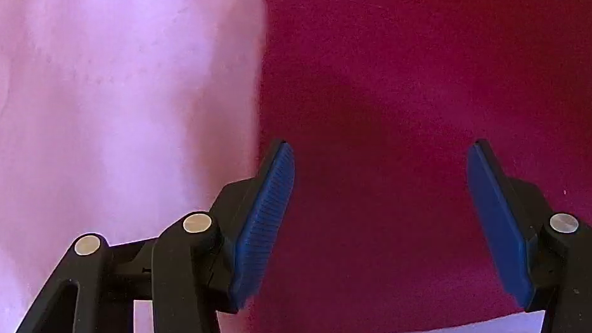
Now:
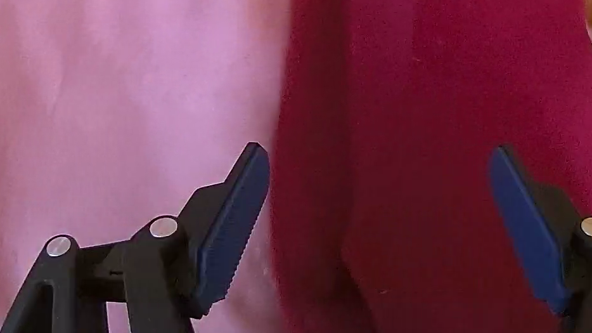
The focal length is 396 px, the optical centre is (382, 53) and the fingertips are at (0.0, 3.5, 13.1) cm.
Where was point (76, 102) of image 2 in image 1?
[24, 104]
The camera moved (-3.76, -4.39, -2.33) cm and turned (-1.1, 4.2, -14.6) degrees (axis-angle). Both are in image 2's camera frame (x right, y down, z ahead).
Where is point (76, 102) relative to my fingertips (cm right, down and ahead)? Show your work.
In image 1: (24, 104)
Lens distortion: too large to triangulate
Depth by eye ≈ 14.2 cm
Right of the camera ≈ -14.2 cm
Down from the camera ≈ 2.3 cm
From the fingertips = (right, down, depth) - fingertips = (-14.2, 2.3, 14.2) - (0.0, 3.5, 13.1) = (-14.2, -1.2, 1.1) cm
Between the fingers? no
